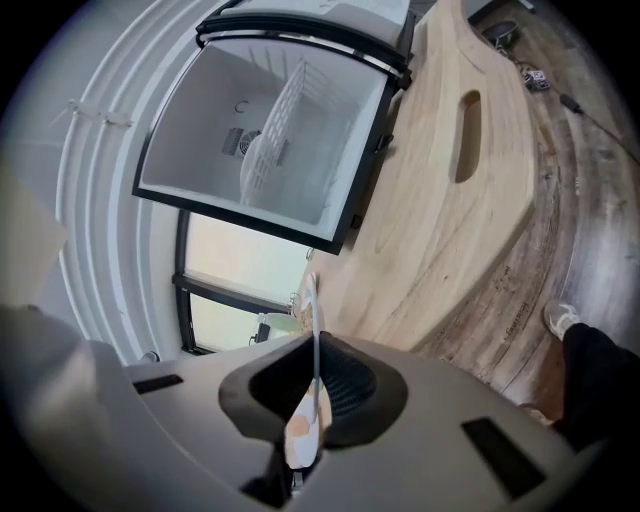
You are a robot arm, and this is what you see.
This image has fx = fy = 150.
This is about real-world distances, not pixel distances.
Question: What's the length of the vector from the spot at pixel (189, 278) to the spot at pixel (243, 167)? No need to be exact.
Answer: About 131 centimeters, straight-line.

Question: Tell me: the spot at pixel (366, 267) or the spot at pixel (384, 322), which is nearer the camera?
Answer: The spot at pixel (384, 322) is closest.

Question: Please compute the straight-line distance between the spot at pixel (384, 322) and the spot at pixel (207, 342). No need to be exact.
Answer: That's roughly 187 centimeters.

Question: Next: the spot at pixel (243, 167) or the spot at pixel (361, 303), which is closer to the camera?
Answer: Should be the spot at pixel (361, 303).

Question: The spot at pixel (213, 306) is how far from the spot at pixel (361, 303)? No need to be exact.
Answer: My estimate is 143 centimeters.

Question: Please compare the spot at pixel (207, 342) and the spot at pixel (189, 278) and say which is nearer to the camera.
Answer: The spot at pixel (189, 278) is closer.

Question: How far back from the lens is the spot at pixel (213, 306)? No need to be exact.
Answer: It's about 115 centimeters away.

